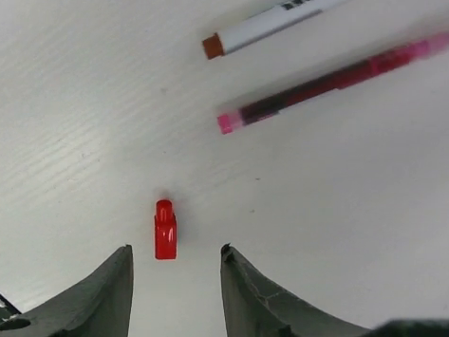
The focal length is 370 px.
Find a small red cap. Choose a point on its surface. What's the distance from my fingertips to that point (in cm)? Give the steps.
Where the fingertips would meet: at (176, 251), depth ≈ 14.9 cm
Small red cap: at (165, 230), depth ≈ 20.5 cm
Forward = object depth − fingertip depth = 20.5 − 14.9 = 5.6 cm
Right of the fingertips ≈ -0.7 cm
Down from the fingertips ≈ -0.5 cm
Total distance = √(forward² + right² + down²) = √(5.6² + (-0.7)² + (-0.5)²) = 5.7 cm
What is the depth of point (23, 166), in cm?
18.9
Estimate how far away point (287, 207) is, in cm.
21.5
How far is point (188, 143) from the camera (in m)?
0.19
